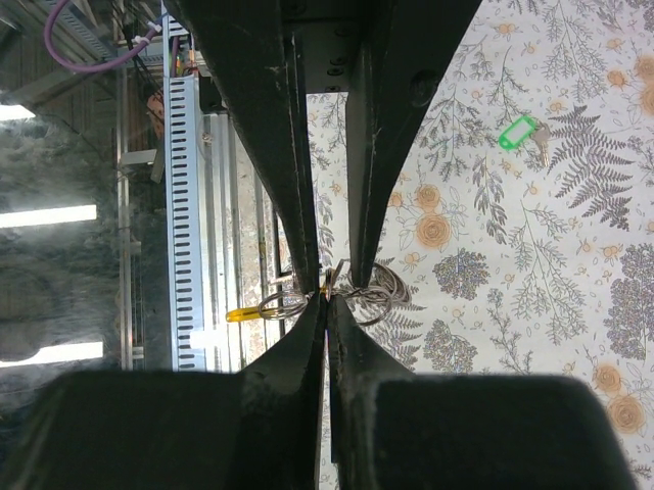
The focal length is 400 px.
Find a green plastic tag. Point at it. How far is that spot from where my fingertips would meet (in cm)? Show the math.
Where the fingertips would meet: at (328, 299), depth ≈ 14.9 cm
Green plastic tag: at (525, 125), depth ≈ 47.4 cm
Ahead = object depth - fingertip depth = 47.4 - 14.9 = 32.5 cm
Right of the fingertips ≈ 23.4 cm
Down from the fingertips ≈ -16.7 cm
Distance = sqrt(ahead^2 + right^2 + down^2) = sqrt(32.5^2 + 23.4^2 + (-16.7)^2) = 43.4 cm
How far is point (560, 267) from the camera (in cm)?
45.4
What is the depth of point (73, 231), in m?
0.489
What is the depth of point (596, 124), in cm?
47.0
